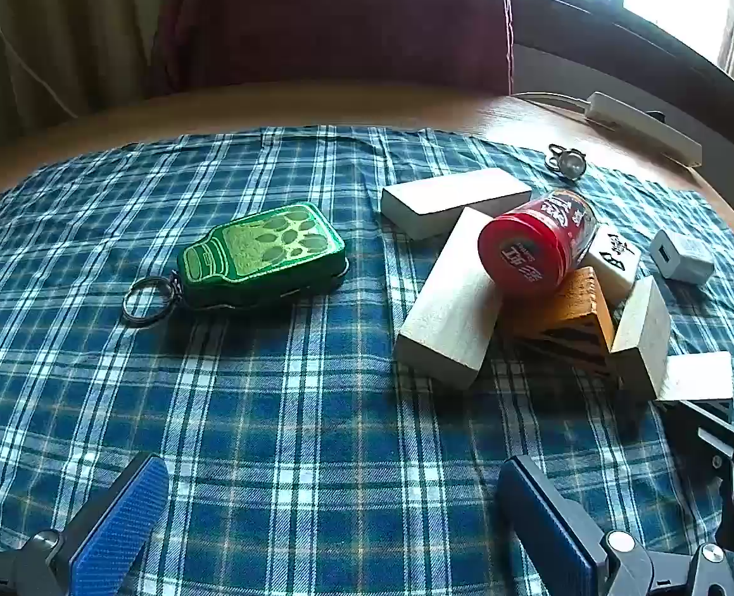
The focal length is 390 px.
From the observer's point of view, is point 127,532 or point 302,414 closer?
point 127,532

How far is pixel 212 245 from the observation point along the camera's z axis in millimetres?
144

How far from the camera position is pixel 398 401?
0.12 metres

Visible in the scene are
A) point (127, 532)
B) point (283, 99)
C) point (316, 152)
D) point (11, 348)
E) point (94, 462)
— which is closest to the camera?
point (127, 532)

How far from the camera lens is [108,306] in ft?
0.47

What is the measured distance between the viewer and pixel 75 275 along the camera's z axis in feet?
0.52

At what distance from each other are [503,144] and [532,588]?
30.4 cm

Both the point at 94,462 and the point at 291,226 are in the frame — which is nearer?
the point at 94,462

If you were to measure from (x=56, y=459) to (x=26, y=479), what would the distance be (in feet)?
0.06

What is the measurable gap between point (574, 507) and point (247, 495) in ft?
0.29

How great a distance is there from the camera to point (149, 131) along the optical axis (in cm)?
29.0

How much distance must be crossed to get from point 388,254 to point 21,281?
20.2 cm

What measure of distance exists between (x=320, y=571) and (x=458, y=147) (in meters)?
0.28

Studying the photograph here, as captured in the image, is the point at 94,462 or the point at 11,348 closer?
the point at 94,462

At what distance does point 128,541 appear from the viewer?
0.224 ft

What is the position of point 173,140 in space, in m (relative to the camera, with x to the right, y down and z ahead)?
(-0.149, -0.130, 0.264)

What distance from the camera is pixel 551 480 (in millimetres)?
109

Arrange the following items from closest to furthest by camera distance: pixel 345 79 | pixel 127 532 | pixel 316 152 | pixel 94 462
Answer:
pixel 127 532
pixel 94 462
pixel 316 152
pixel 345 79

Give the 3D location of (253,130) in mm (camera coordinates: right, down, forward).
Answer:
(-83, -129, 267)

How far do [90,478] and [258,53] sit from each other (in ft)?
1.67

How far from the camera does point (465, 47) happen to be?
15.98 inches

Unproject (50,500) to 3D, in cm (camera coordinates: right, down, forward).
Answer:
(-10.5, 6.5, 8.4)

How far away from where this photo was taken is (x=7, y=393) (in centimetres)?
10.8
